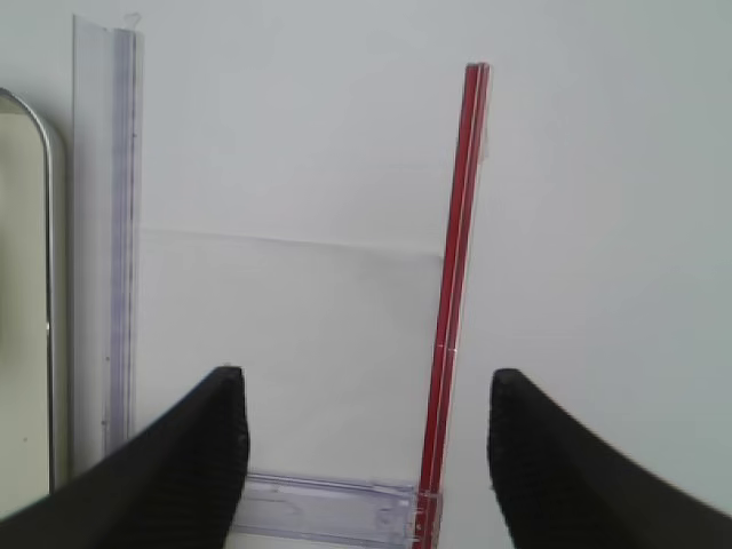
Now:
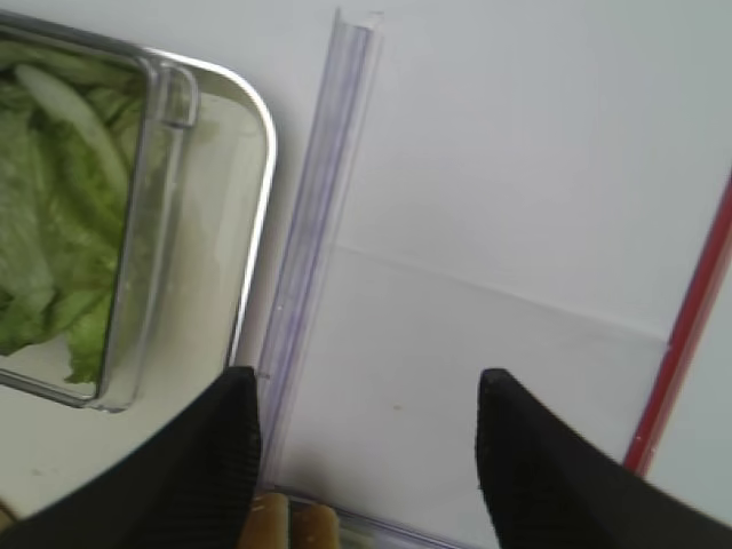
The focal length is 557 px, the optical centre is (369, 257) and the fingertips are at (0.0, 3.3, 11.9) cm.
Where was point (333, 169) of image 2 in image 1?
[125, 158]
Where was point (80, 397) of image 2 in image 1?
out of view
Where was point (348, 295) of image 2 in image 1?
[162, 270]
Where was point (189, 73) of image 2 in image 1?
out of view
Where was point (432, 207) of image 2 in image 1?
[220, 177]
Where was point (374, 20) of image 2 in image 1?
[131, 21]
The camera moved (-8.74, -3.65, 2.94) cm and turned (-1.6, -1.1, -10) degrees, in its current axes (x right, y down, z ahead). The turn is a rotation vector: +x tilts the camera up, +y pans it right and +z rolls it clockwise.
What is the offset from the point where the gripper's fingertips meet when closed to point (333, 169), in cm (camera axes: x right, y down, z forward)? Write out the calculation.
Match in image 1: (125, 158)
Lens distortion: small
Without the rotation = (125, 158) rotated by (1.6, 1.1, 10) degrees = (158, 103)
Disparity in x = 158 - 333 = -175 px
Pixels from centre = 158 - 369 = -211 px
Depth = (focal length × move right - pixels from centre × move ahead) / disparity = (557 × (-8.74) - (-211) × 2.94) / (-175) = (-4868.18 - (-620.34)) / (-175) = -4247.84 / (-175) = 24.3 cm
Right of the camera = (x - centre x) × depth / focal length = (333 - 369) × 24.3 / 557 = -1.6 cm
Down from the camera = (y - centre y) × depth / focal length = (169 - 257) × 24.3 / 557 = -3.8 cm
From the fingertips = (right, down, depth) - fingertips = (-1.6, -3.8, 24.3) - (0.0, 3.3, 11.9) = (-1.6, -7.1, 12.4) cm
Between the fingers? no
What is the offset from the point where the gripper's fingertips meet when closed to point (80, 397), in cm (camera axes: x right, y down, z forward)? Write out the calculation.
Match in image 1: out of view, so can't triangulate
Depth ≈ 22.4 cm
Right of the camera = (x - centre x) × depth / focal length = (80 - 369) × 22.4 / 557 = -11.6 cm
Down from the camera = (y - centre y) × depth / focal length = (397 - 257) × 22.4 / 557 = 5.6 cm
From the fingertips = (right, down, depth) - fingertips = (-11.6, 5.6, 22.4) - (0.0, 3.3, 11.9) = (-11.6, 2.3, 10.5) cm
Between the fingers? no
